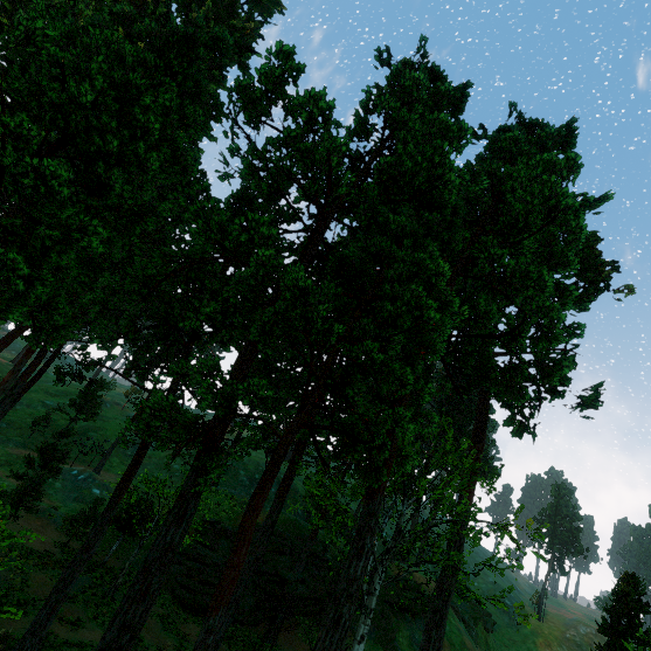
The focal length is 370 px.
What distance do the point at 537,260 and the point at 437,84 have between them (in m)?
12.1

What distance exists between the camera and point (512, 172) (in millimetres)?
25523

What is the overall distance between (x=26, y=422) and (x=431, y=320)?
175 ft

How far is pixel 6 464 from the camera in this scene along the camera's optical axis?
3441cm

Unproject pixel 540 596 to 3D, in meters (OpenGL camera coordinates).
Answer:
(38.03, -47.93, -63.06)

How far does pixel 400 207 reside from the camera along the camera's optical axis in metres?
18.9

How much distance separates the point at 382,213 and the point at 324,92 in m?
5.05

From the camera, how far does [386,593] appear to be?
36547 millimetres

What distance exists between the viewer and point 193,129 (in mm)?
14452

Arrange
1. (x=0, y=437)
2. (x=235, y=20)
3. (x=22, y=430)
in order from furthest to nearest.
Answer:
(x=235, y=20) → (x=22, y=430) → (x=0, y=437)

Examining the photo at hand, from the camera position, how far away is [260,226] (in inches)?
583

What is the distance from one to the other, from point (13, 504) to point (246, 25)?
2142 inches

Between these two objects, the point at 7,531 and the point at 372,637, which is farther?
the point at 372,637

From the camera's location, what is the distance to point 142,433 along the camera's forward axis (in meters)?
13.7

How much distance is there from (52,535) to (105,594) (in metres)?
9.45

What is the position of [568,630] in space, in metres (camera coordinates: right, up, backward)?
(41.48, -52.02, -60.48)

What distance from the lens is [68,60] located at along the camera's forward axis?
12.0 m

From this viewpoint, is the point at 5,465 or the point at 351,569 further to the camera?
the point at 5,465

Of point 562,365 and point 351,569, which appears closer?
point 351,569

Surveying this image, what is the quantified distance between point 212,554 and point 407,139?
104 feet

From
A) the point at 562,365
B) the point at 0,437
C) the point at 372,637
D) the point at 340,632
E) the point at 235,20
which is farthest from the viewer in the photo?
the point at 235,20

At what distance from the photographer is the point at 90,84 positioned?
10483 millimetres

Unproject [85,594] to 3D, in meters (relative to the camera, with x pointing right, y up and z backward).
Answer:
(-12.39, -13.94, -18.92)
